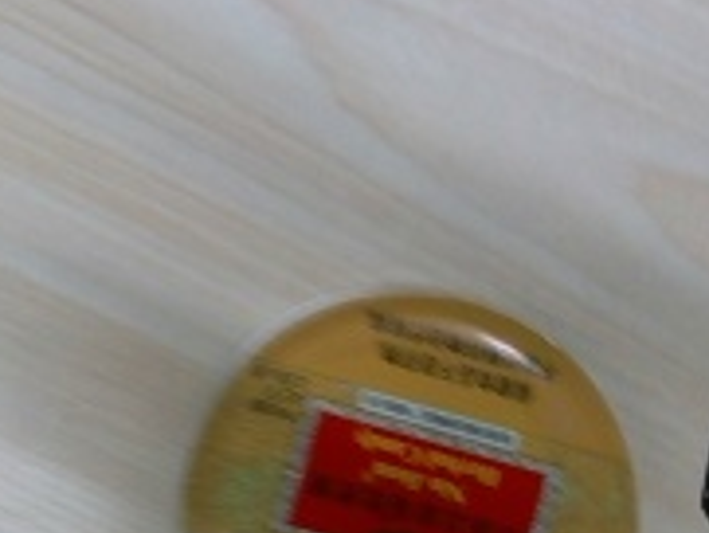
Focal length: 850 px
What depth would a depth sensor at the camera report for point column 17, row 193?
Options: 14.8 cm | 42.8 cm | 25.2 cm | 72.8 cm
-> 14.8 cm
Camera distance of point column 577, row 88?
Options: 3.5 cm | 7.6 cm | 16.7 cm
-> 16.7 cm
From this vantage point, how far off is point column 554, row 72?
Options: 16.6 cm | 8.1 cm
-> 16.6 cm
Report the depth value at point column 107, row 68.
Options: 30.1 cm | 15.3 cm
-> 15.3 cm
Measured from the camera, is point column 405, row 417 farther than point column 538, row 315?
Options: No | Yes
-> No
how far away is point column 616, row 174 from the camera in this shot
Options: 16.6 cm | 30.9 cm
-> 16.6 cm
